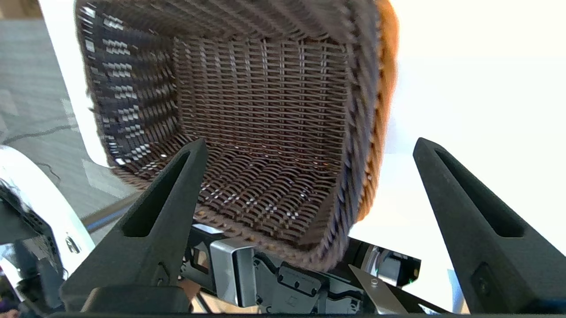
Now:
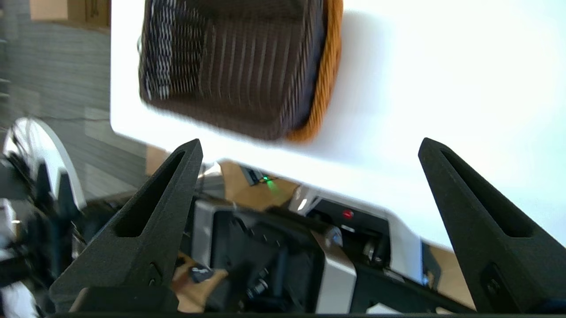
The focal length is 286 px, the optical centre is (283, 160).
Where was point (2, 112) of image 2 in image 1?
out of view
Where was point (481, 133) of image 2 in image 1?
out of view
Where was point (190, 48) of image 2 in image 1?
[159, 80]
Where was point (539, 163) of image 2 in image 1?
out of view
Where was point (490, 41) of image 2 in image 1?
out of view
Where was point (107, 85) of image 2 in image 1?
hidden
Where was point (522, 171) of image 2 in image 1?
out of view
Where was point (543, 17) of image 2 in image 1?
out of view
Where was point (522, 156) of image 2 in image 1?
out of view
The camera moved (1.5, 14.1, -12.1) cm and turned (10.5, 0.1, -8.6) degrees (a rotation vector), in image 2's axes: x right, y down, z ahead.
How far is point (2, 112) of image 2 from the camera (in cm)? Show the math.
Match in image 1: out of view, so can't triangulate
Depth by eye ~ 300.8 cm
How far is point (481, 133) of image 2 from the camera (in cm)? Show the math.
Match in image 1: out of view, so can't triangulate
Depth by eye ~ 35.6 cm
